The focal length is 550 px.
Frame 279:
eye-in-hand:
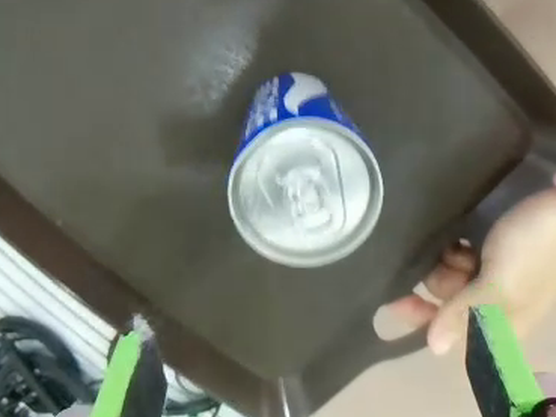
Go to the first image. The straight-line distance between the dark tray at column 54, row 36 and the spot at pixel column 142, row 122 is 3.0 inches.
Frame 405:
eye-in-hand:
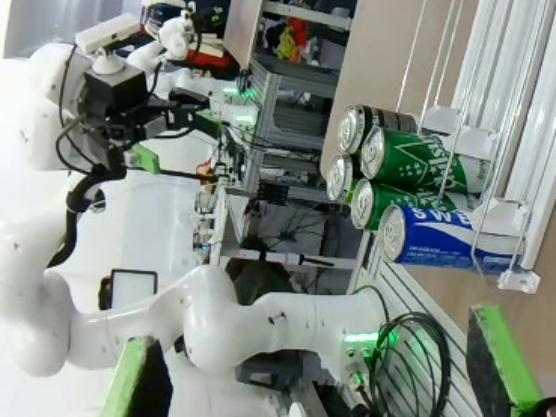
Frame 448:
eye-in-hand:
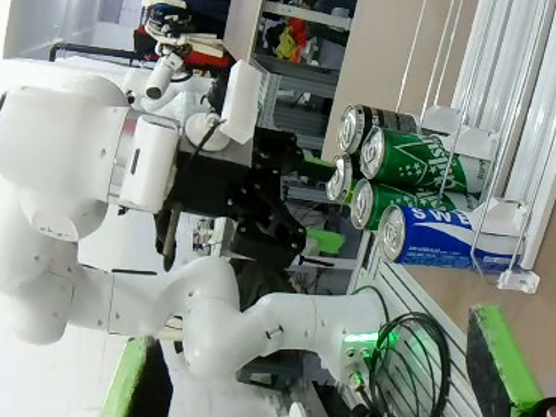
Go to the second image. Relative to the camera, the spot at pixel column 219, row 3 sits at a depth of 146.8 inches.
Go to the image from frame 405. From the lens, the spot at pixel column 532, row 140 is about 19.3 inches away.
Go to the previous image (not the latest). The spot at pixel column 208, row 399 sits 140.4 inches from the camera.
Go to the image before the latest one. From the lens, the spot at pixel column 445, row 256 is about 18.2 inches away.
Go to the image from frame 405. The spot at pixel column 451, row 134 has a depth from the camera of 23.9 inches.
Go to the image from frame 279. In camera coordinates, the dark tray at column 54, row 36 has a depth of 12.0 inches.
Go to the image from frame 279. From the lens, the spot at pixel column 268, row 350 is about 15.3 inches away.
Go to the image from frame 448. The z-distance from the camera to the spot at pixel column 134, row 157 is 17.2 inches.
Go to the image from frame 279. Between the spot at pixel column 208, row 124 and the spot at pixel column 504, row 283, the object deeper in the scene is the spot at pixel column 208, row 124.
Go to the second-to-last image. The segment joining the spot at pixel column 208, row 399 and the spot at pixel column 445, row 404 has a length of 118.0 inches.
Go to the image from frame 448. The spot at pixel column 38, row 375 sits 128.1 inches from the camera.
